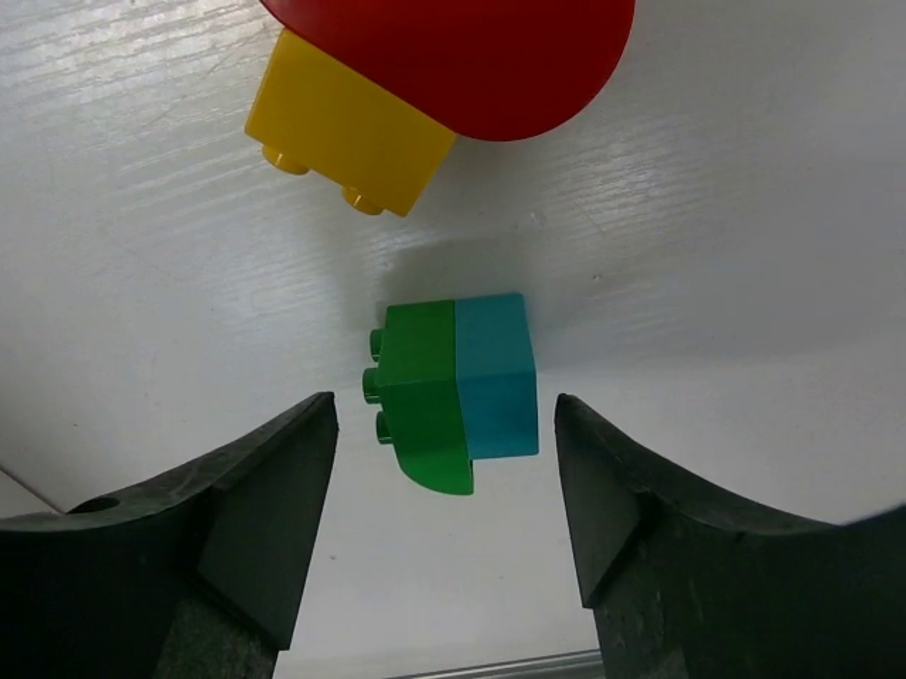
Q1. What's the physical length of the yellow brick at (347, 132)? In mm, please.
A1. 31 millimetres

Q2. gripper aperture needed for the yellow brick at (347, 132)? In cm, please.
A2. 2 centimetres

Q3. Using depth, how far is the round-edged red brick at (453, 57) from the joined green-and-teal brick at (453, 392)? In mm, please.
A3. 74 millimetres

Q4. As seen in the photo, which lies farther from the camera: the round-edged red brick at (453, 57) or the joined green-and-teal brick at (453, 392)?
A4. the joined green-and-teal brick

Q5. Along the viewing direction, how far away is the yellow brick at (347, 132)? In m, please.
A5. 0.09 metres

